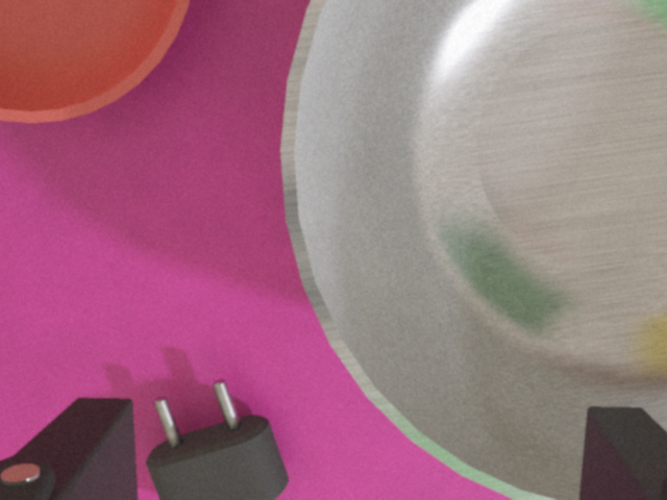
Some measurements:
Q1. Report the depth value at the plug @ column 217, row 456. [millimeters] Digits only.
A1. 234

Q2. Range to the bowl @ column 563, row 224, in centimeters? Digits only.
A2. 23.3

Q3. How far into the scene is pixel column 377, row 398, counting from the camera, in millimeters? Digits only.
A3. 184

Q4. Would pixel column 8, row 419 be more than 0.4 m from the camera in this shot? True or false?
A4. false

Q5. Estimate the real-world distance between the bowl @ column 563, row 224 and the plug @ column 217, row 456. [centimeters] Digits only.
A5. 12.6

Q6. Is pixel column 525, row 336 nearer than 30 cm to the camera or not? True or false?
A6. true

